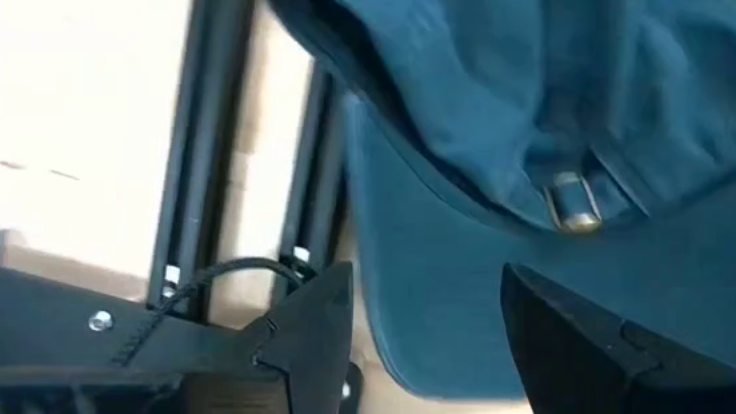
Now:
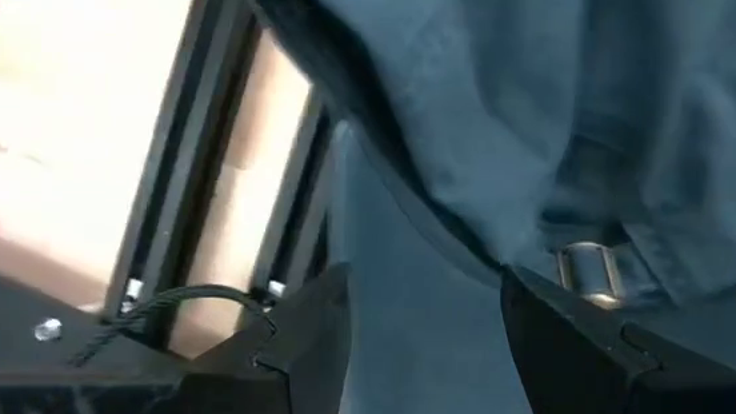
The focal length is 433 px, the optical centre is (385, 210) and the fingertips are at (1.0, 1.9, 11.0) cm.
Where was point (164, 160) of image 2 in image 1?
[184, 156]
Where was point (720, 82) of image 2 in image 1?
[663, 20]
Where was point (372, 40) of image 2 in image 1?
[369, 21]
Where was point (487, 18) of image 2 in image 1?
out of view
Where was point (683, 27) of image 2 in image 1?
out of view
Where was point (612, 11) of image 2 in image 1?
out of view
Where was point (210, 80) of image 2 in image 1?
[216, 74]
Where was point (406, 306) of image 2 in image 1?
[420, 248]
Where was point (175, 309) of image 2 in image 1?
[211, 286]
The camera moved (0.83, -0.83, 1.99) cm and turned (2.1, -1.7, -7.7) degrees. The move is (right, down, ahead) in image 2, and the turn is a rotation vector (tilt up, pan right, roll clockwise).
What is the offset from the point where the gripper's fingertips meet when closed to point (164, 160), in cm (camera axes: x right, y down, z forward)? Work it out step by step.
In image 1: (184, 156)
Lens distortion: small
Without the rotation = (184, 156) rotated by (-2.1, 1.7, 7.7) degrees = (208, 148)
Parallax in x = 208 - 164 = 44 px
Pixels from centre = 208 - 385 = -177 px
Depth = (focal length * move right - pixels from centre * move ahead) / parallax = (433 * 0.83 - (-177) * 1.99) / 44 = (359.39 - (-352.23)) / 44 = 711.62 / 44 = 16.2 cm
Right of the camera = (x - centre x) * depth / focal length = (164 - 385) * 16.2 / 433 = -8.3 cm
Down from the camera = (y - centre y) * depth / focal length = (160 - 210) * 16.2 / 433 = -1.9 cm
From the fingertips = (right, down, depth) - fingertips = (-8.3, -1.9, 16.2) - (1.0, 1.9, 11.0) = (-9.3, -3.8, 5.2) cm
Between the fingers? no
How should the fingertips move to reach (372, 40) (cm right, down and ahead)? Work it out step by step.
In image 1: (369, 21)
Lens distortion: small
Without the rotation = (369, 21) rotated by (-2.1, 1.7, 7.7) degrees = (406, 40)
Parallax in x = 406 - 372 = 34 px
Pixels from centre = 406 - 385 = 21 px
Depth = (focal length * move right - pixels from centre * move ahead) / parallax = (433 * 0.83 - 21 * 1.99) / 34 = (359.39 - 41.79) / 34 = 317.6 / 34 = 9.3 cm
Right of the camera = (x - centre x) * depth / focal length = (372 - 385) * 9.3 / 433 = -0.3 cm
Down from the camera = (y - centre y) * depth / focal length = (40 - 210) * 9.3 / 433 = -3.7 cm
From the fingertips = (right, down, depth) - fingertips = (-0.3, -3.7, 9.3) - (1.0, 1.9, 11.0) = (-1.3, -5.6, -1.7) cm
Between the fingers? no
